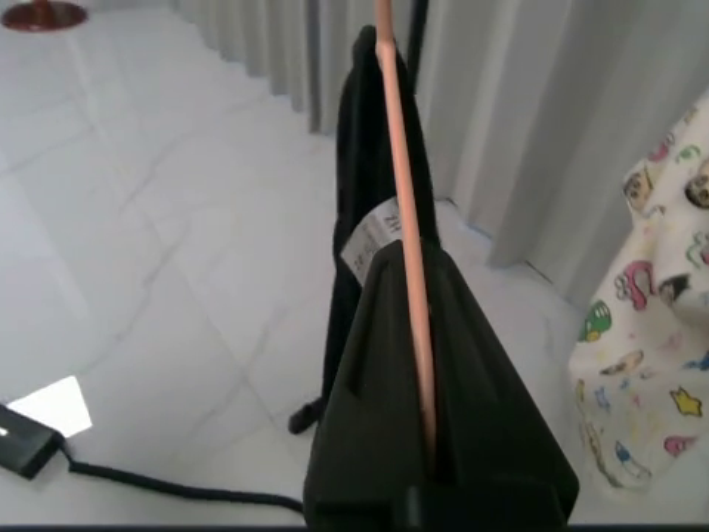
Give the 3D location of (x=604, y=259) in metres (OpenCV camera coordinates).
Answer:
(0.684, -0.019, 1.274)

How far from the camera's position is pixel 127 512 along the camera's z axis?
96.1 centimetres

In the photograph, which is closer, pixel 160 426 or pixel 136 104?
pixel 160 426

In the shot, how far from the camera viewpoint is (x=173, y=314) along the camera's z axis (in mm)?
1313

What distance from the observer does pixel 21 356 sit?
118.2cm

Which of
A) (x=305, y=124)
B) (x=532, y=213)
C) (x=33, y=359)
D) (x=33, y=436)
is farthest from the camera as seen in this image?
(x=305, y=124)

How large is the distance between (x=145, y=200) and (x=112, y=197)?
0.11 m

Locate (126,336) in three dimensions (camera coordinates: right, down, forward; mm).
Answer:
(-593, 182, 1251)

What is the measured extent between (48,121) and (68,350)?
1.17 m

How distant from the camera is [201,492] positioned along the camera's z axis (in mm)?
998

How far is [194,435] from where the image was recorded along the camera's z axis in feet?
3.57

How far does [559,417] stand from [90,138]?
1880 millimetres

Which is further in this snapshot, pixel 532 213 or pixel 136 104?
pixel 136 104

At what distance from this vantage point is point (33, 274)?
136.2cm

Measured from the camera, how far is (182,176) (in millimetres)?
1717

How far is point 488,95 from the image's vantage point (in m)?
1.39

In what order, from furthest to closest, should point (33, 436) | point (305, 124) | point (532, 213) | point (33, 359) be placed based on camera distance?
point (305, 124) > point (532, 213) > point (33, 359) > point (33, 436)

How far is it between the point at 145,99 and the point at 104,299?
1.09 meters

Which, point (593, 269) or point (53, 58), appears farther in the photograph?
point (53, 58)

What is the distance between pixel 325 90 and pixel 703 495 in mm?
1667

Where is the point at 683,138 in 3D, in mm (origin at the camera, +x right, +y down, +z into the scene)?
(374, -145, 524)

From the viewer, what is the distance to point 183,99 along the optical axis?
2.06 meters

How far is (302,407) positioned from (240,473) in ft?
0.66
